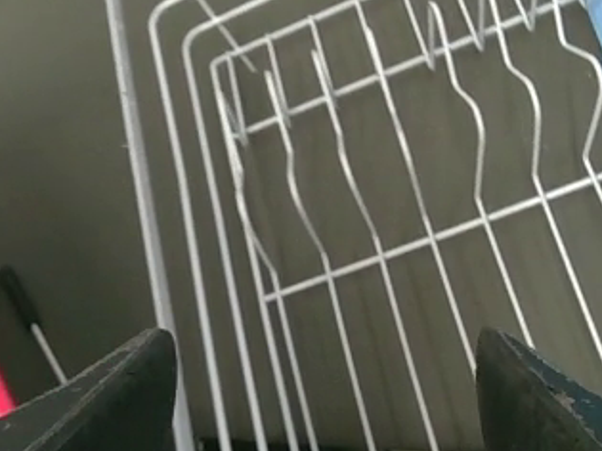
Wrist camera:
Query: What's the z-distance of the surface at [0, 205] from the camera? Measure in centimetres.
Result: 55.7 cm.
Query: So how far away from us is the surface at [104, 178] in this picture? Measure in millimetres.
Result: 527 mm.
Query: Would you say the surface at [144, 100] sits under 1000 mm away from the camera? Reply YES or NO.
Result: YES.
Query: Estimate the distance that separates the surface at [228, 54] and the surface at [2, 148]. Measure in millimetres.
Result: 196 mm.
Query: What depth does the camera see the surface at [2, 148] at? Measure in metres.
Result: 0.577 m.
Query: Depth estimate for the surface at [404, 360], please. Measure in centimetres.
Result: 39.7 cm.
